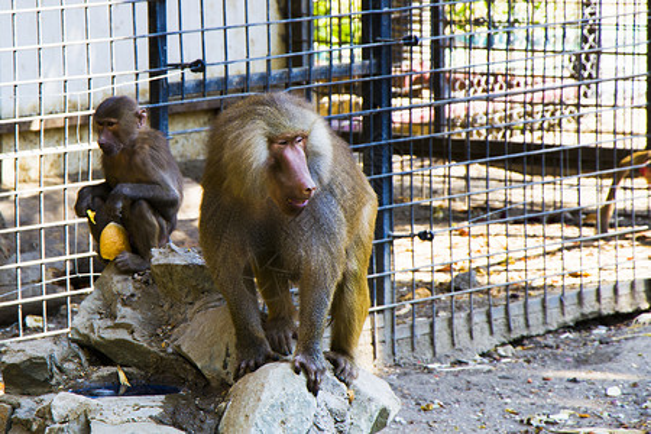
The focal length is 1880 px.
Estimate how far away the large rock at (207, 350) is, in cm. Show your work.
Edges: (219, 305), (218, 385)
Physical span ≈ 33.7 cm
Span in the image = sqrt((219 - 218)^2 + (385 - 305)^2) = 80 px
Depth = focal length * physical span / span in the image = 1880 * 33.7 / 80 = 792.0 cm
